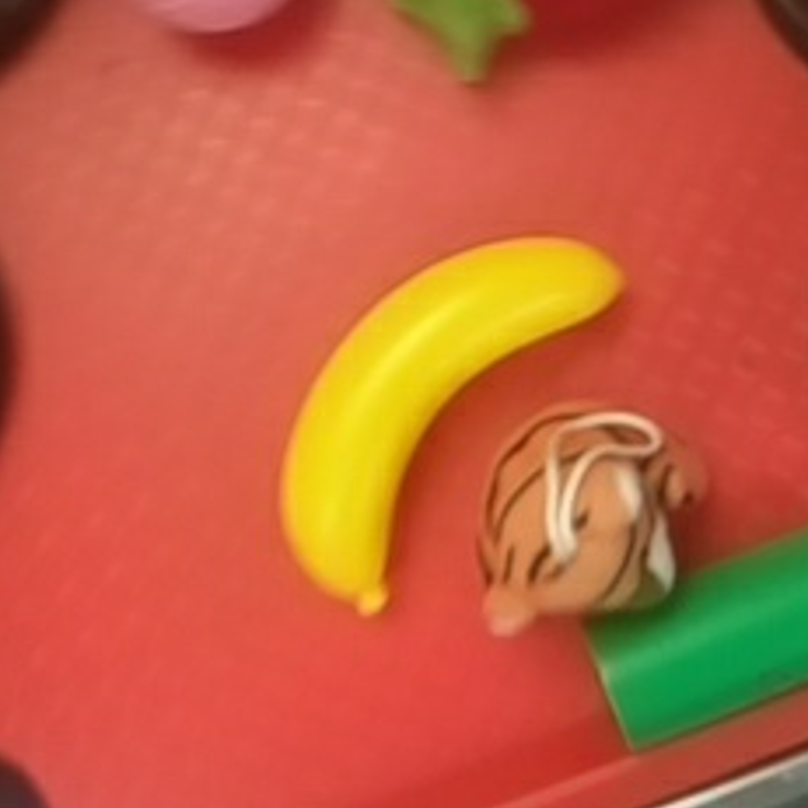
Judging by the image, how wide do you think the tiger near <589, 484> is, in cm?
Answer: 3.4
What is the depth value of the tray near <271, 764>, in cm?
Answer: 25.0
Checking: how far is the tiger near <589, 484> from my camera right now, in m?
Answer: 0.204
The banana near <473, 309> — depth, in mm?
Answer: 232
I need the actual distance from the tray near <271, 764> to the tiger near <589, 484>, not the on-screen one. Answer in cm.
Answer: 10.3
